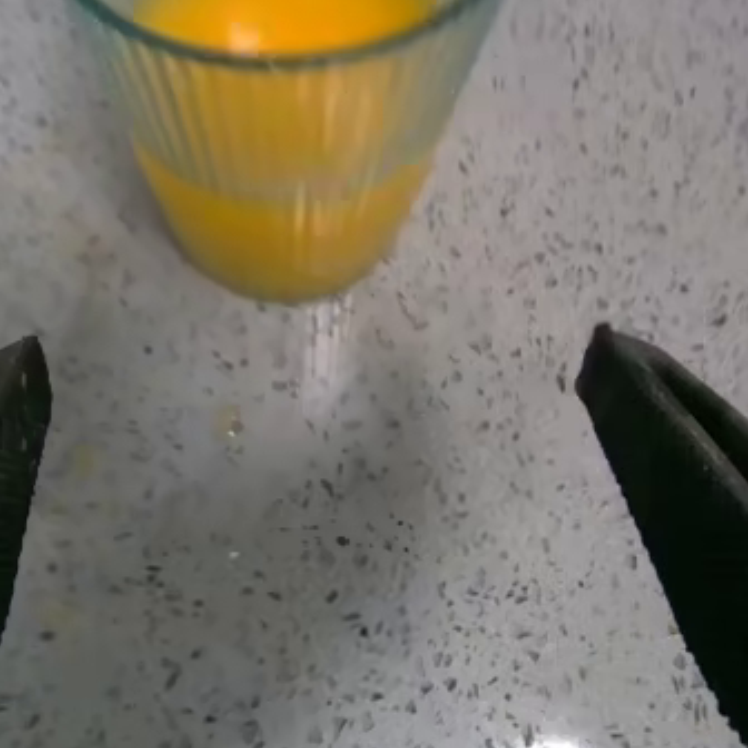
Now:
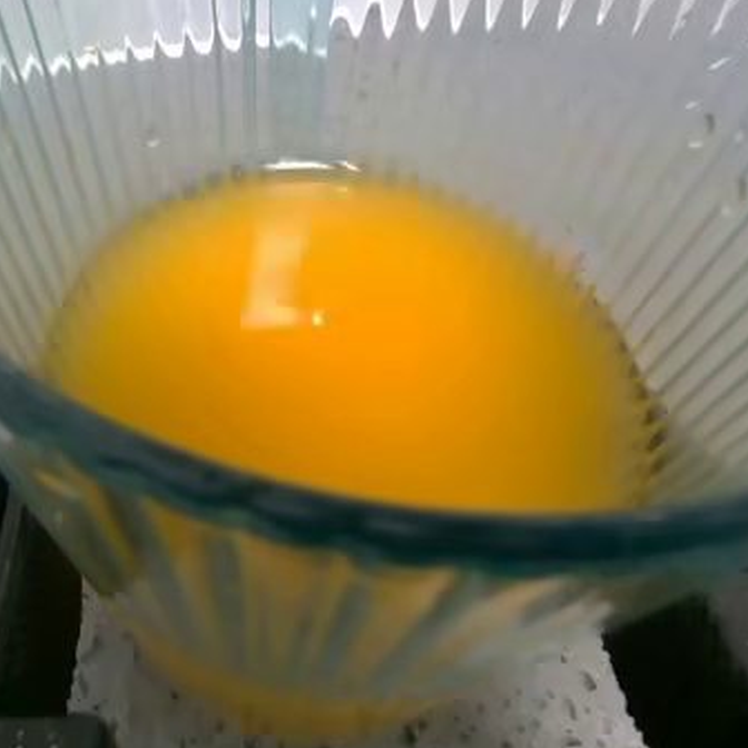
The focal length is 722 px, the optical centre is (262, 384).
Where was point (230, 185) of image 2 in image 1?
out of view
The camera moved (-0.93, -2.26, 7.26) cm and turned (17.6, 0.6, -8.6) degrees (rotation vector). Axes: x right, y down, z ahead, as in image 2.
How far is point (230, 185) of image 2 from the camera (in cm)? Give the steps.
Match in image 1: out of view, so can't triangulate
Depth ≈ 12.3 cm
